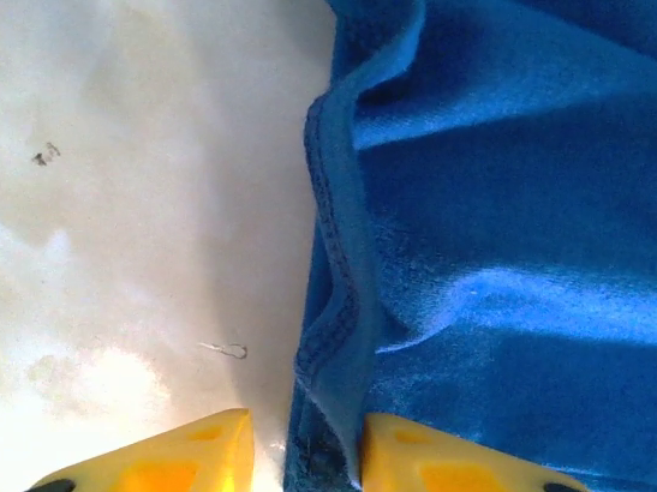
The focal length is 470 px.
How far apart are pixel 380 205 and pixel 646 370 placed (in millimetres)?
69

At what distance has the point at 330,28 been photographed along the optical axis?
0.319 feet

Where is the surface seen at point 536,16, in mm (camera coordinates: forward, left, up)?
(89, -38, 42)

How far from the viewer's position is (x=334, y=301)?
0.291 ft

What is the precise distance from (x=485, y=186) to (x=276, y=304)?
4.9 centimetres

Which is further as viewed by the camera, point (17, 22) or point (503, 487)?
point (17, 22)

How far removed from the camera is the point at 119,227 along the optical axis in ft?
0.318

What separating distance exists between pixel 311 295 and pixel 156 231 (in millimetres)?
35

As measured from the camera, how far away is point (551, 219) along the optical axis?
0.307 feet

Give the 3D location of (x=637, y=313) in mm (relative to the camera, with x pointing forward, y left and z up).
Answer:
(96, -61, -14)

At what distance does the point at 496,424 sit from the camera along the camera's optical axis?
10.3cm

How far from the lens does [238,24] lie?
0.095m

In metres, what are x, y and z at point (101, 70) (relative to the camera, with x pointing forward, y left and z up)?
(0.093, 0.046, 0.035)

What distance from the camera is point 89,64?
93 mm

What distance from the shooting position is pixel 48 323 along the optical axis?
9.7 centimetres

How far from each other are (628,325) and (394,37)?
75mm

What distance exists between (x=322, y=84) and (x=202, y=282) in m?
0.048

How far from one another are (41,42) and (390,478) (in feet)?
0.335

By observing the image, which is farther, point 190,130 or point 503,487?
point 190,130

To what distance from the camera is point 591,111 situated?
0.093m

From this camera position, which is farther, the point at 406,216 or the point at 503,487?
the point at 406,216
